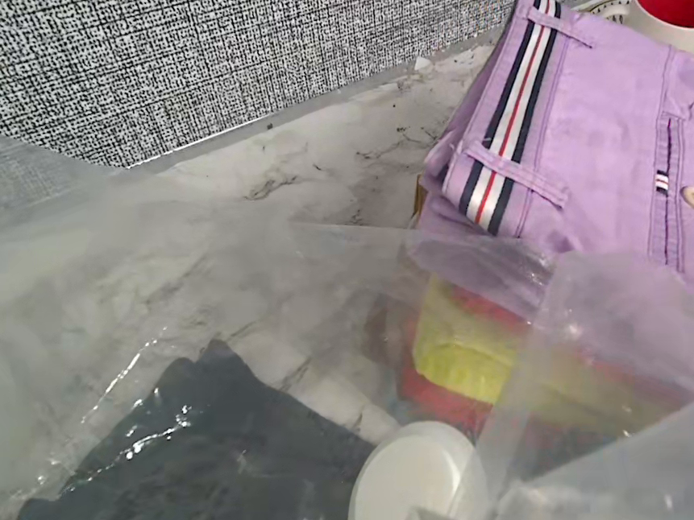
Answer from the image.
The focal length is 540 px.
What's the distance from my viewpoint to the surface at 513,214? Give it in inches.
Approx. 9.7 in
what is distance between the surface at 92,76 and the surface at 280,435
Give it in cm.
Approx. 31.2 cm
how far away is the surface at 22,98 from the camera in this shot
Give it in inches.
Approx. 18.0 in
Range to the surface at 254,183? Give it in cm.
Approx. 48.7 cm
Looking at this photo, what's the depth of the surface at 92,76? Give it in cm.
Approx. 47.1 cm
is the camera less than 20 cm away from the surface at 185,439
No
